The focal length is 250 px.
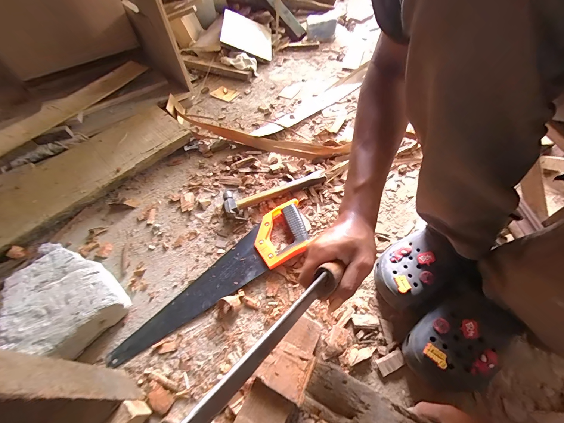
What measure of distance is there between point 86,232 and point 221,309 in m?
0.383

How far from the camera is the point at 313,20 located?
115.9 centimetres

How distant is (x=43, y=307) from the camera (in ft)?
1.379

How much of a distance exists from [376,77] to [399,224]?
1.019 ft

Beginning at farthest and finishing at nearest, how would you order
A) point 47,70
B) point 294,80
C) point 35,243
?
point 47,70
point 294,80
point 35,243

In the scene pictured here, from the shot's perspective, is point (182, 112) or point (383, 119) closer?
point (383, 119)

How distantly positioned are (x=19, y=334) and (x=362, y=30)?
165.5 cm

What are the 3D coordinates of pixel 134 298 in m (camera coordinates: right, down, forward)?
(-0.283, 0.167, 0.487)

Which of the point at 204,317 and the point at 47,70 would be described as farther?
the point at 47,70

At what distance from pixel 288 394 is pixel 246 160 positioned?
521 mm

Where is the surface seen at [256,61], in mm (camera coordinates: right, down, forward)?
(-100, -596, 1006)

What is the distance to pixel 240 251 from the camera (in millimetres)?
522

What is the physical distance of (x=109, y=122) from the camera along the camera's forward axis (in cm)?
75.1

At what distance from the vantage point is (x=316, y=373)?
1.096 feet

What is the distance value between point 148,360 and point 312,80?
95.4cm

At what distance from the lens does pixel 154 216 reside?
60.0cm

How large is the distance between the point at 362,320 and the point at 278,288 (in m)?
0.156

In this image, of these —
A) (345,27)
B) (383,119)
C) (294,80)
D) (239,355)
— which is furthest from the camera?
(345,27)

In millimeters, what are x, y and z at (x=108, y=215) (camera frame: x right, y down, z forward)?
(-415, 10, 608)

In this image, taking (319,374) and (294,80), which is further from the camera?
(294,80)

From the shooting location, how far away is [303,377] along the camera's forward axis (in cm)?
34.5

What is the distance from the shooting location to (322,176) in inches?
23.95

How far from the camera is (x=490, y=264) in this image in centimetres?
35.1
